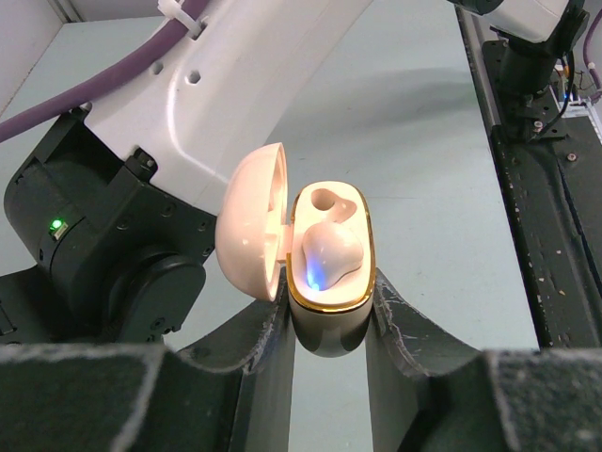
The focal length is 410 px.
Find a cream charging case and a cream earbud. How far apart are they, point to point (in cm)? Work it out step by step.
Cream charging case: at (260, 242), depth ~ 9.1 cm
Cream earbud: at (331, 244), depth ~ 9.9 cm
Gap in the image plane ~ 1.6 cm
Depth gap = 9.9 - 9.1 = 0.8 cm
Straight-line distance = sqrt(gap in the image plane**2 + depth gap**2) = sqrt(1.6**2 + 0.8**2) = 1.8 cm
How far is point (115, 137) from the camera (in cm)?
16.3
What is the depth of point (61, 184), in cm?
16.5
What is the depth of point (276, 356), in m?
0.091
